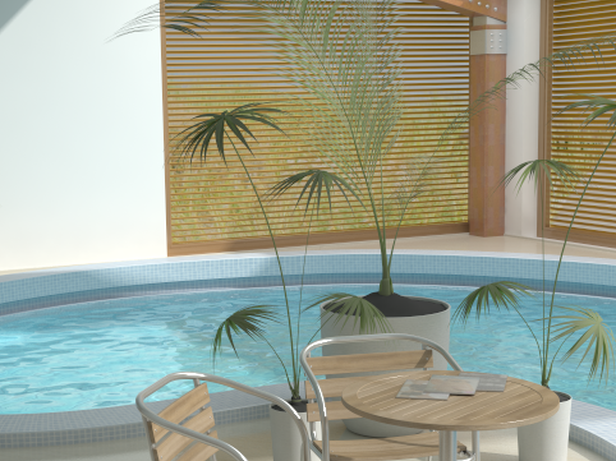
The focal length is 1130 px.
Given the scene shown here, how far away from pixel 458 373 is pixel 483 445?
66.2 inches

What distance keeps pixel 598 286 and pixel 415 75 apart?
8.55 metres

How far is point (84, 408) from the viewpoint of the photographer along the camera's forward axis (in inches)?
287

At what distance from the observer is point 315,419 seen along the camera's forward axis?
4531mm

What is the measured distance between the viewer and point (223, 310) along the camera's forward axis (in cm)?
1072

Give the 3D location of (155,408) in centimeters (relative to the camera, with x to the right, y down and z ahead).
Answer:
(-82, 95, 602)

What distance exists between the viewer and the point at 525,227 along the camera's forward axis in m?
13.9

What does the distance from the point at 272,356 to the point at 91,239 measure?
396 centimetres

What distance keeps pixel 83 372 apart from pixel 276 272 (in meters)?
4.02

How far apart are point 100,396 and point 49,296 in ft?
12.0

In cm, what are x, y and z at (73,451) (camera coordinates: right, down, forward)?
(-116, 110, 551)

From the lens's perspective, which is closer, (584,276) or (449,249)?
(584,276)

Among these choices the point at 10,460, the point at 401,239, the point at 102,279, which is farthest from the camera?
the point at 401,239

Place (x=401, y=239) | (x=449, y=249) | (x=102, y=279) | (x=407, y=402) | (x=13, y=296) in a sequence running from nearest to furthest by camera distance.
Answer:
(x=407, y=402)
(x=13, y=296)
(x=102, y=279)
(x=449, y=249)
(x=401, y=239)

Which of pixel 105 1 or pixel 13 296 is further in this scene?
pixel 105 1

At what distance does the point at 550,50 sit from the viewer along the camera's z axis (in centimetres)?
1367

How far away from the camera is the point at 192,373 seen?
162 inches

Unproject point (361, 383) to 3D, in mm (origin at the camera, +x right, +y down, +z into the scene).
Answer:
(181, 531, 3939)

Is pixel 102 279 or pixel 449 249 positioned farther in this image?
pixel 449 249

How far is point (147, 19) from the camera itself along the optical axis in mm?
12102

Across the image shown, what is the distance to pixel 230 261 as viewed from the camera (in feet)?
39.0

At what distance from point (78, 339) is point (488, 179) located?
248 inches

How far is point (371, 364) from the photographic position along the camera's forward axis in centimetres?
463
